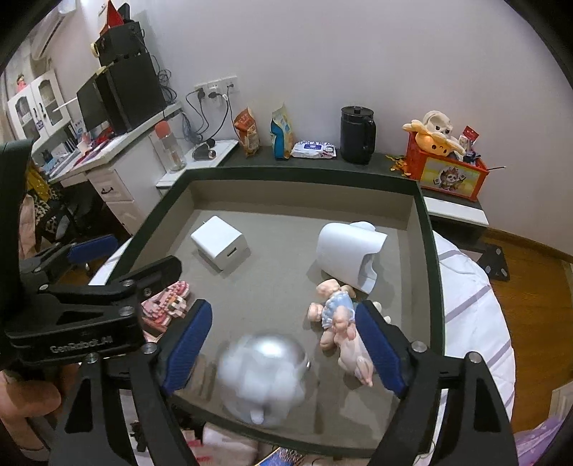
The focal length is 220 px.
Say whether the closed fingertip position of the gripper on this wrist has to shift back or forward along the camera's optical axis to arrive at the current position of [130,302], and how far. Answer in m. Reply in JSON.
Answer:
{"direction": "back", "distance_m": 0.042}

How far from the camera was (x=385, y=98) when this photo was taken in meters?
0.699

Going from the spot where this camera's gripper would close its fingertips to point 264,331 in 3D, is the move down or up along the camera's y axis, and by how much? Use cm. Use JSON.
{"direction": "down", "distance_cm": 3.6}

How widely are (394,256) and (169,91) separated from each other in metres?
1.322

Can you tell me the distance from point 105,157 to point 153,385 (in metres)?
0.981

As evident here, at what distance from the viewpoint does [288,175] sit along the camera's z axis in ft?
0.771

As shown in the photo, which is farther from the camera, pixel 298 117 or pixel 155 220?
pixel 298 117

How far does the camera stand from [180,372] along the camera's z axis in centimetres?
6.6

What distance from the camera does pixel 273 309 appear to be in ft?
0.626

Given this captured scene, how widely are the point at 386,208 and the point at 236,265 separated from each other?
0.175m

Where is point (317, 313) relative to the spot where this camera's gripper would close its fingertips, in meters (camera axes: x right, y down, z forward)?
(0.026, 0.016, 0.037)

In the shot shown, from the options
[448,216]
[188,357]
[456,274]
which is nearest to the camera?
[188,357]

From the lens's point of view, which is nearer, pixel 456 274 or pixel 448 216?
pixel 456 274

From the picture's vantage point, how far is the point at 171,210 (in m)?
0.250

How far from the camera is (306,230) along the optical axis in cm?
24.2

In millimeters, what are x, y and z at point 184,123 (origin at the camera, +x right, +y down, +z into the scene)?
(-548, -690, 1015)

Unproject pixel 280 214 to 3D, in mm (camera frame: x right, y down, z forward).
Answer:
(-2, -38, 262)

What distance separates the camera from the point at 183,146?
1.064m

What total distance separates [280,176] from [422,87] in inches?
34.85

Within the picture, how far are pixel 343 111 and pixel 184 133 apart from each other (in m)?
0.863

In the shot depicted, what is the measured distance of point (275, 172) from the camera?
0.777 ft

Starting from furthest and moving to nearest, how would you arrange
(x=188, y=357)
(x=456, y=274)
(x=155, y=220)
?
1. (x=155, y=220)
2. (x=456, y=274)
3. (x=188, y=357)

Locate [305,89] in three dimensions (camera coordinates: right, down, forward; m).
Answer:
(0.102, -0.678, 0.781)

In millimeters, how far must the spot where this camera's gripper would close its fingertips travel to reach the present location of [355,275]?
70

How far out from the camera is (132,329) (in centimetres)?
7.4

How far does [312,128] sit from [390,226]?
0.872 meters

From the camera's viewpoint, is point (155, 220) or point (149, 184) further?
point (149, 184)
